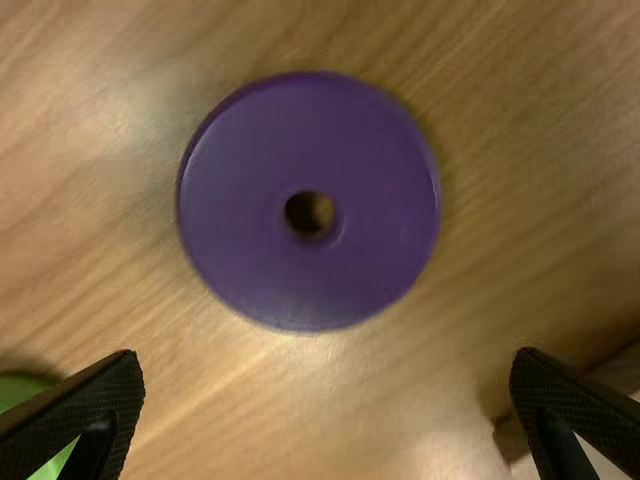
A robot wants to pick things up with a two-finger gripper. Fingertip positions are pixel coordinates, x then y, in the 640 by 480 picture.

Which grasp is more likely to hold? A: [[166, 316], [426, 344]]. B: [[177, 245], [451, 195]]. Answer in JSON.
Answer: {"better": "B", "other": "slips"}

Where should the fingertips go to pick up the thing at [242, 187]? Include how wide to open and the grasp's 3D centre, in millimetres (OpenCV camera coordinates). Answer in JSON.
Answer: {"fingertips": [[162, 192], [451, 218]], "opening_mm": 90, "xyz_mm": [-4, -10, 121]}

